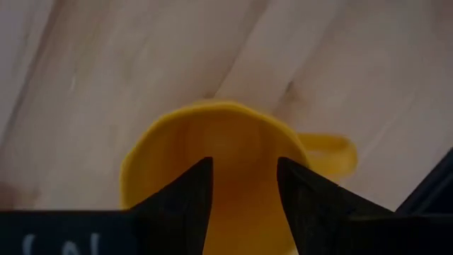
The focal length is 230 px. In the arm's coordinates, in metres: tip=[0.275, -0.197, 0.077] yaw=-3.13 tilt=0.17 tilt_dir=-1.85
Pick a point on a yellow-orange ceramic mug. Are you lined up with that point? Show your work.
Yellow-orange ceramic mug: at (219, 130)
Spot straight below the gripper: (237, 137)
Gap right in the picture ≈ -0.013 m
Gap up in the picture ≈ 0.006 m
Picture right, in the arm's axes = (cos(yaw), sin(yaw)) = (cos(-3.13), sin(-3.13)) = (-1.000, -0.012)
Picture up, in the arm's axes = (-sin(yaw), cos(yaw)) = (0.012, -1.000)
Move = gap right × picture right + gap up × picture up = -0.013 × (-1.000, -0.012) + 0.006 × (0.012, -1.000) = (0.013, -0.006) m
Target = tip + move = (0.275, -0.197) + (0.013, -0.006) = (0.288, -0.203) m
Distance to move = √(0.013² + (-0.006)²) = 0.014 m
Lined up (within 0.02 m)? 0.014 < 0.02, so yes
